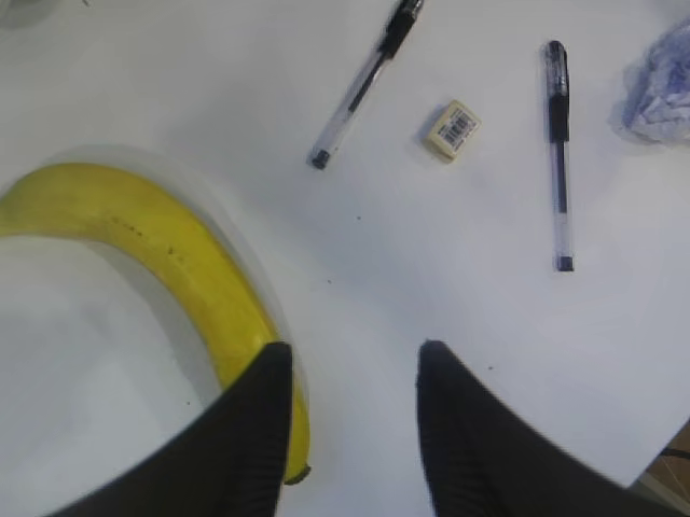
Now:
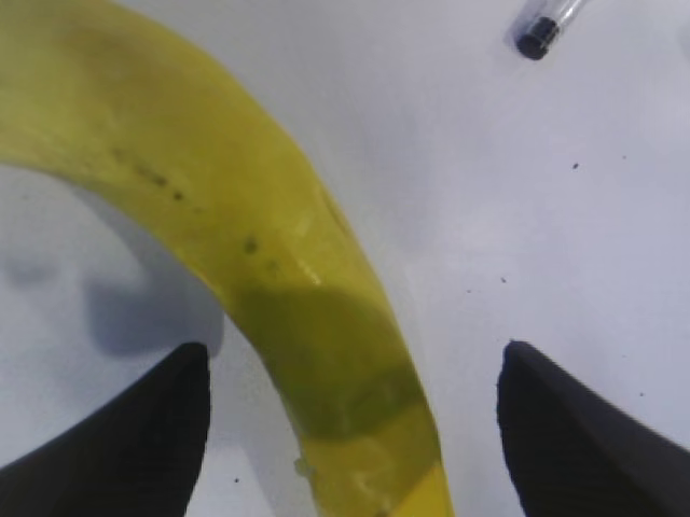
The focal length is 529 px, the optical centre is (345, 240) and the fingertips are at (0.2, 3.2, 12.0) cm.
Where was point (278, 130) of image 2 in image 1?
[182, 207]
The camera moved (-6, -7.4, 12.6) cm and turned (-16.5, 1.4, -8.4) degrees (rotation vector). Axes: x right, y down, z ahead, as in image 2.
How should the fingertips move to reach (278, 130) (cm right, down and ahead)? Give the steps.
Same point in image 1: (182, 207)
Lens distortion: small
Without the rotation = (182, 207) rotated by (16.5, -1.4, 8.4) degrees = (175, 19)
Disparity in y = 19 - 130 = -111 px
Pixels from centre = 19 - 240 = -221 px
Depth = (focal length * move down - pixels from centre * move ahead) / disparity = (529 * (-7.4) - (-221) * 12.6) / (-111) = (-3914.6 - (-2784.6)) / (-111) = -1130 / (-111) = 10.2 cm
Right of the camera = (x - centre x) * depth / focal length = (278 - 345) * 10.2 / 529 = -1.3 cm
Down from the camera = (y - centre y) * depth / focal length = (130 - 240) * 10.2 / 529 = -2.1 cm
Offset = (right, down, depth) - fingertips = (-1.3, -2.1, 10.2) - (0.2, 3.2, 12.0) = (-1.5, -5.3, -1.8) cm
Between the fingers? no
